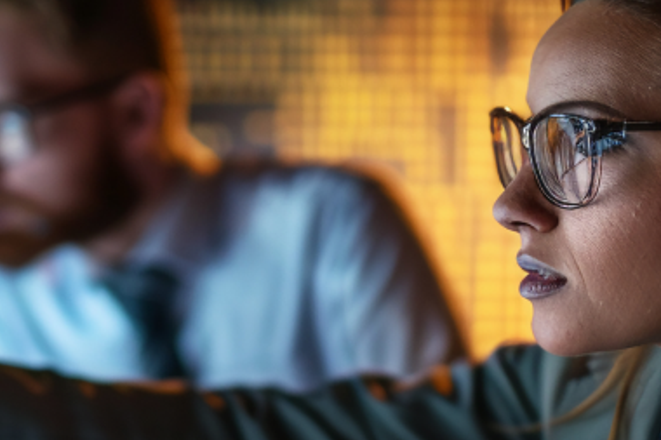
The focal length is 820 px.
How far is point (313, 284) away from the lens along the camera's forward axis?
3.58 feet

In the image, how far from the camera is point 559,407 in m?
0.64

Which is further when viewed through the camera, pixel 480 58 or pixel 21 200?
pixel 480 58

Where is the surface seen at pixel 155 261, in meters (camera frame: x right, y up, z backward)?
(-0.24, -0.06, -1.10)

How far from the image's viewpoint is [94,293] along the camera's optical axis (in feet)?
3.60

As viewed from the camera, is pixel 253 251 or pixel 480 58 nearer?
pixel 253 251

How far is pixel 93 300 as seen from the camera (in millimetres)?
1097

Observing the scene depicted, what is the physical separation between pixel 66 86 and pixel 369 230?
43 cm

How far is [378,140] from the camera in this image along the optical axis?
205cm

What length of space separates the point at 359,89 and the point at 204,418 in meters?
1.47

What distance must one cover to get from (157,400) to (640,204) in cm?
40

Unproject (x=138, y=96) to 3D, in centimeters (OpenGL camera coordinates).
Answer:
(-27, 17, -113)

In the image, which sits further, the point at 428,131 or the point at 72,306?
the point at 428,131

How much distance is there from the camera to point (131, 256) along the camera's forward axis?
111cm

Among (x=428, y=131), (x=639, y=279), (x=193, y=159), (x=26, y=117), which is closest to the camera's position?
(x=639, y=279)

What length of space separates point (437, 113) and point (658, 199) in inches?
62.6

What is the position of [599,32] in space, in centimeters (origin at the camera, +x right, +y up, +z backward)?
(15, 11, -50)

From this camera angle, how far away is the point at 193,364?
1.07 meters

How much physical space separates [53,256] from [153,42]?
34cm

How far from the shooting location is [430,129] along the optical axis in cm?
205

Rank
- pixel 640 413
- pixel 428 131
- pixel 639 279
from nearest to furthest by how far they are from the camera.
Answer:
pixel 639 279 < pixel 640 413 < pixel 428 131

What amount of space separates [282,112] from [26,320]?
106 centimetres

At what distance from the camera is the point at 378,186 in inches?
44.7
